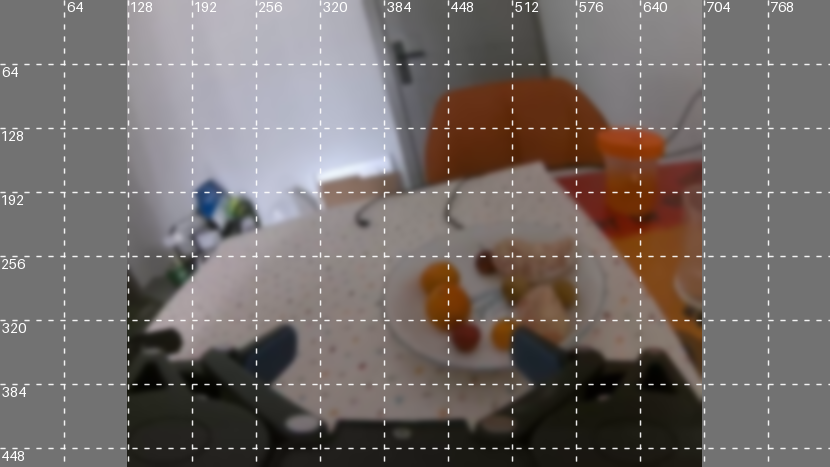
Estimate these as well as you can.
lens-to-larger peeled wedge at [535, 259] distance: 319 millimetres
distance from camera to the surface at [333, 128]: 1753 millimetres
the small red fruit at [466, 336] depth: 265 millimetres
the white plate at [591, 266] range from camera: 283 millimetres
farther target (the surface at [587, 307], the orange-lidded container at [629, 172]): The orange-lidded container at [629, 172]
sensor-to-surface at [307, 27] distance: 1479 millimetres
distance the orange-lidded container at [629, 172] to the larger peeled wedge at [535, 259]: 209 millimetres
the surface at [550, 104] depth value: 744 millimetres
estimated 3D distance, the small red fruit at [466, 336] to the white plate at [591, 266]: 137 millimetres
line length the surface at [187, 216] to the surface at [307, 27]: 1522 millimetres
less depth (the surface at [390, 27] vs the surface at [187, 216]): The surface at [390, 27]
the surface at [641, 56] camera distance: 768 millimetres
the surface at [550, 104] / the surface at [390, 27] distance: 1144 millimetres
